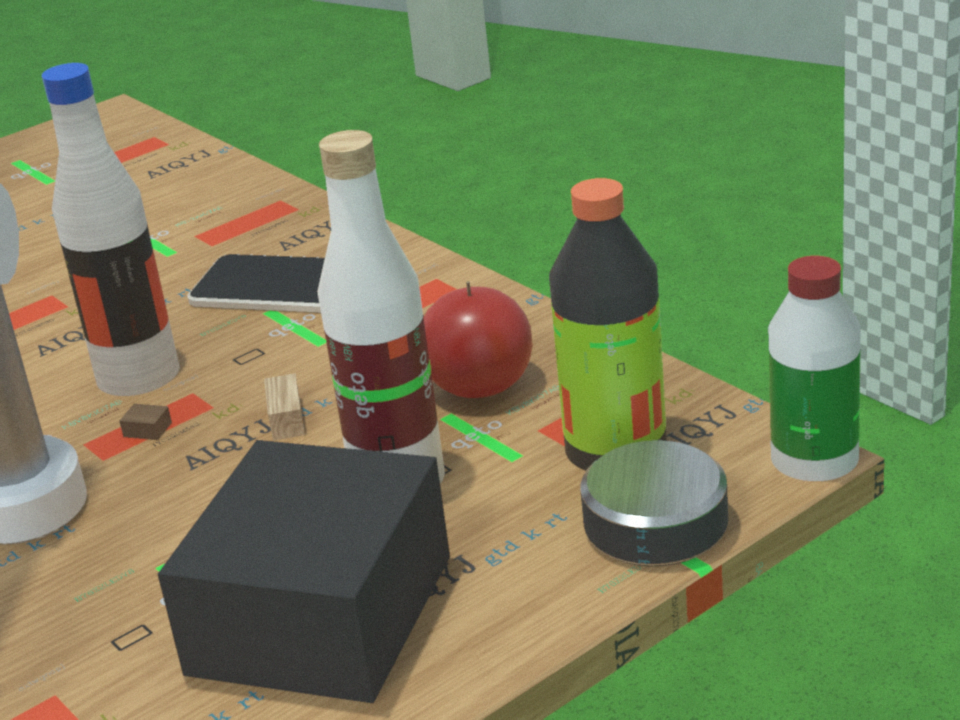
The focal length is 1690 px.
- the spot at (284, 271) vs the bottle at (814, 375), which is further away
Options: the bottle at (814, 375) | the spot at (284, 271)
- the spot at (284, 271)
- Depth check: is the can at (654, 503) in front of the block at (284, 407) from the camera's point of view?
Options: Yes | No
- Yes
- How far from the camera would you say the spot at (102, 330) is?
Options: 99.6 inches | 45.9 inches | 468.1 inches | 215.9 inches
- 45.9 inches
- Distance between the bottle at (814, 375) and the block at (284, 407) please
Options: 68.1 inches | 40.0 inches | 23.5 inches | 13.8 inches
- 13.8 inches
